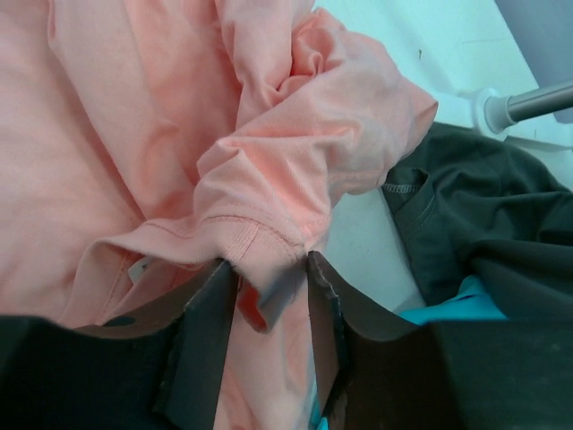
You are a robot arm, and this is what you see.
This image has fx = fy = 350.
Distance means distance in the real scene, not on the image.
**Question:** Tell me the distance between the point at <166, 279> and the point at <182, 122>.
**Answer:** Somewhere around 9 centimetres.

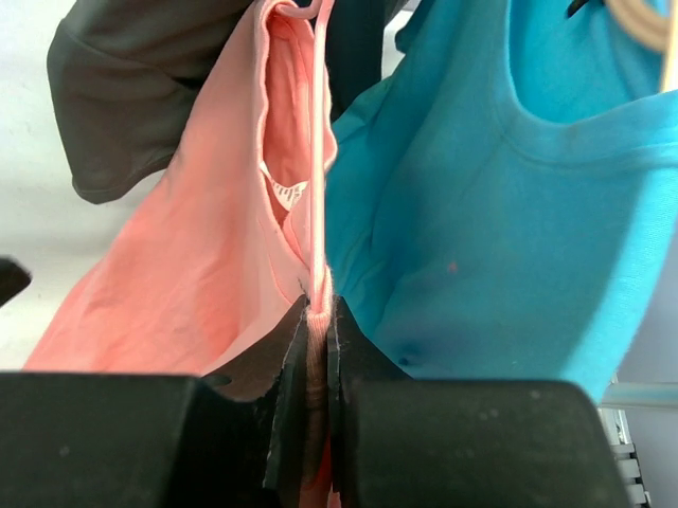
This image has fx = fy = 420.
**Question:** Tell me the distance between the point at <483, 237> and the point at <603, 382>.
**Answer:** Somewhere around 10 centimetres.

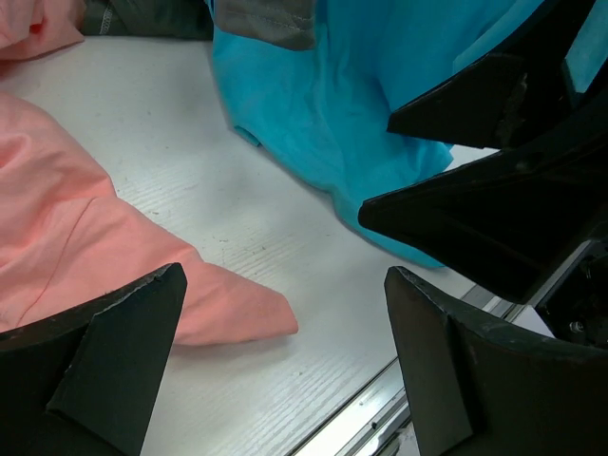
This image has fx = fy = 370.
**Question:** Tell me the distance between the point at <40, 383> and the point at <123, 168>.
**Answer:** Somewhere around 26 centimetres.

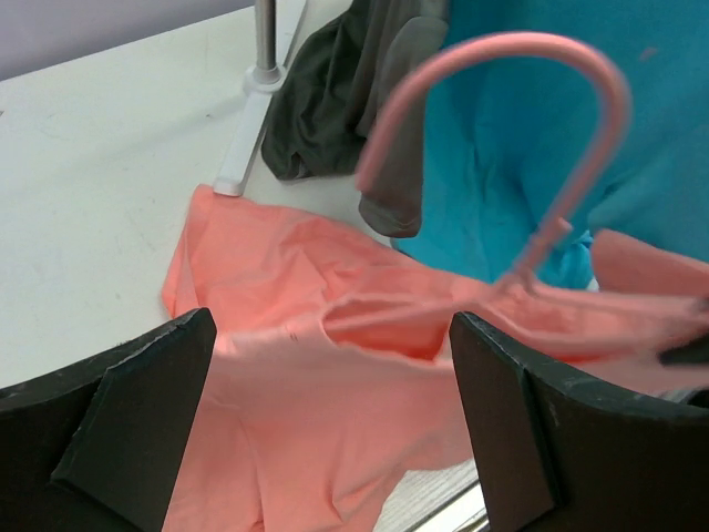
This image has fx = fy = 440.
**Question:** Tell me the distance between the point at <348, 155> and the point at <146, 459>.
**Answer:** Somewhere around 47 centimetres.

